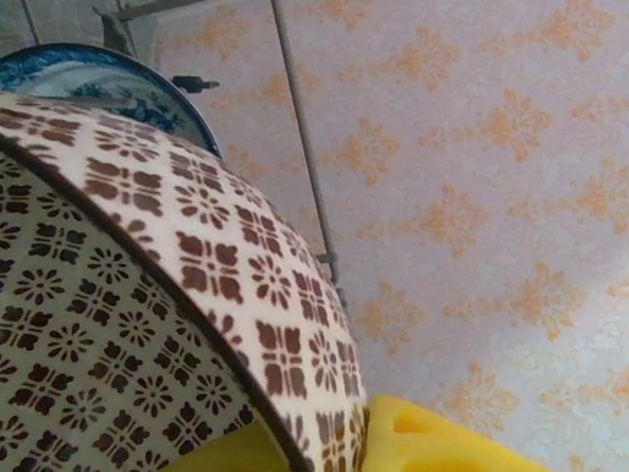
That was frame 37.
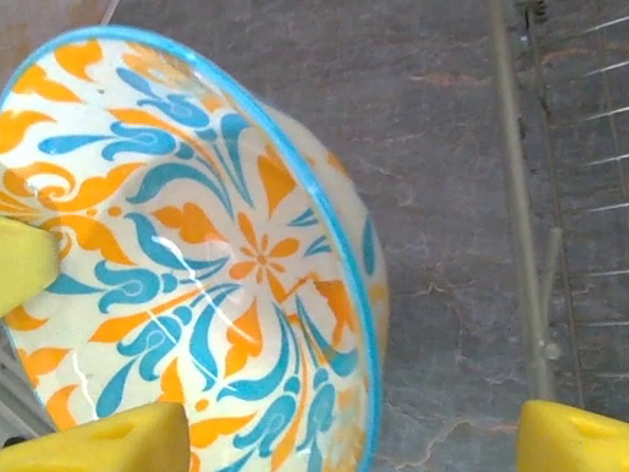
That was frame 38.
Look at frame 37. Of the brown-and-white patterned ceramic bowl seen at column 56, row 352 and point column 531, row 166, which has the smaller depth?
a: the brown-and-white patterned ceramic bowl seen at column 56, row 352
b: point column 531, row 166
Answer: a: the brown-and-white patterned ceramic bowl seen at column 56, row 352
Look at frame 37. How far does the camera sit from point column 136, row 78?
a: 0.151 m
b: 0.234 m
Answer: b: 0.234 m
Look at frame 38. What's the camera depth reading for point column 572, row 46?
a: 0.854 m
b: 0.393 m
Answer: b: 0.393 m
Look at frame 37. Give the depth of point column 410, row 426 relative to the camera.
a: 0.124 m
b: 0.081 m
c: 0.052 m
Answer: b: 0.081 m
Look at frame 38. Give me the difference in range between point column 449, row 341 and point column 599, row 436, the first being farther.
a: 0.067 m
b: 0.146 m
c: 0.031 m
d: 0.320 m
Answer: d: 0.320 m
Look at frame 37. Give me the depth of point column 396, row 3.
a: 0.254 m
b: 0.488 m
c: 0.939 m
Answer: b: 0.488 m
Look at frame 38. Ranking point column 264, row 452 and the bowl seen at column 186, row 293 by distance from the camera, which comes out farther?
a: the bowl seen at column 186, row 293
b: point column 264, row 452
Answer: a: the bowl seen at column 186, row 293
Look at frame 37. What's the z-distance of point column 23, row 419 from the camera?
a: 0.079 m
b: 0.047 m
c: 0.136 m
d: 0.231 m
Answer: c: 0.136 m
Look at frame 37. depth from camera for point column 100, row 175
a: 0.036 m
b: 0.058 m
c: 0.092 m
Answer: b: 0.058 m
